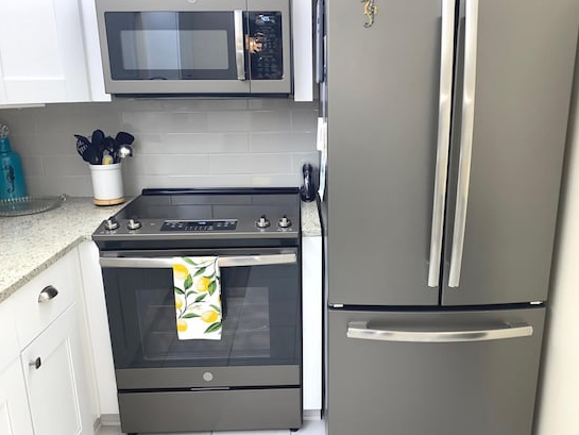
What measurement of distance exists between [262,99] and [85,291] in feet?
3.64

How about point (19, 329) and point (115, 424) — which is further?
point (115, 424)

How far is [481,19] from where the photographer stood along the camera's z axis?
1.37 metres

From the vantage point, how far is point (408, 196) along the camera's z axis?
151 cm

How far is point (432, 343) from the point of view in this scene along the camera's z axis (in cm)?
164

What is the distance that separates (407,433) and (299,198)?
3.45ft

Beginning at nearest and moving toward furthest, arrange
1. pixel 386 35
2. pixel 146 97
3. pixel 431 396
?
pixel 386 35, pixel 431 396, pixel 146 97

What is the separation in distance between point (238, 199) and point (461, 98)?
1.16 meters

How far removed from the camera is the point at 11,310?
4.59 ft

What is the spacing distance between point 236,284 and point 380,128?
0.79 meters

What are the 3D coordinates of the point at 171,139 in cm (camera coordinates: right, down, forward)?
(-55, -36, 230)

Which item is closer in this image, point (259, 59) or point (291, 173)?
point (259, 59)

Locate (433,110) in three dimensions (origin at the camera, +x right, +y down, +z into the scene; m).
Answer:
(0.42, -0.32, 1.44)

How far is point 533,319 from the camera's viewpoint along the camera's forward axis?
1.63m

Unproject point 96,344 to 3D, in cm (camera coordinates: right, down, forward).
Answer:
(-74, 49, 192)

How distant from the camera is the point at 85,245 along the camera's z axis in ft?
6.01

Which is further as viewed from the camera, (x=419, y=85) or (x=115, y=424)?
(x=115, y=424)

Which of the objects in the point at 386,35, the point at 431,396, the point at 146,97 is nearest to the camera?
the point at 386,35

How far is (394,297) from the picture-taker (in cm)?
161

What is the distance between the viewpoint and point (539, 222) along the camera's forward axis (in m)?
1.52

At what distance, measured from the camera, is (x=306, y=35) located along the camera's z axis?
190 cm

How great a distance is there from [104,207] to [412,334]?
141cm

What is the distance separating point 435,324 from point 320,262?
0.47m
